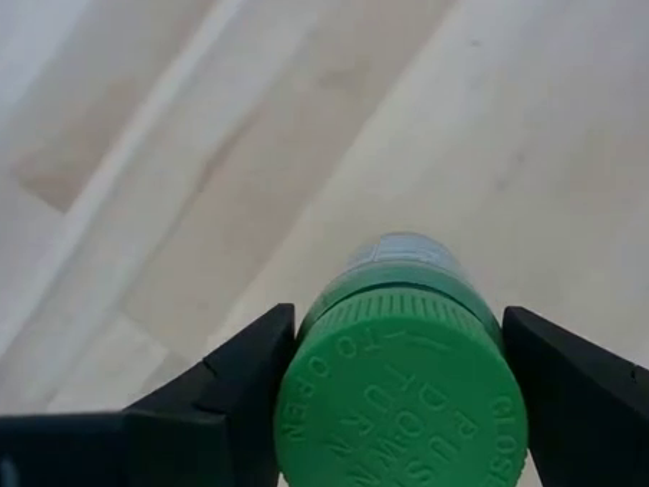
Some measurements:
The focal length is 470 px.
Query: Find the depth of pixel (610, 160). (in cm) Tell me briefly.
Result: Maybe 23.5cm.
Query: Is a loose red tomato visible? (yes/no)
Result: No.
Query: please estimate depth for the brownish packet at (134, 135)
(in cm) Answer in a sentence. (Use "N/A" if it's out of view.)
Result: N/A
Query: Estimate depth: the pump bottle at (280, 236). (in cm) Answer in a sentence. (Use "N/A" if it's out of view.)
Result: N/A
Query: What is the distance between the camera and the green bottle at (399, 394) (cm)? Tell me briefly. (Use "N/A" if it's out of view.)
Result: Looks like 7.7cm.
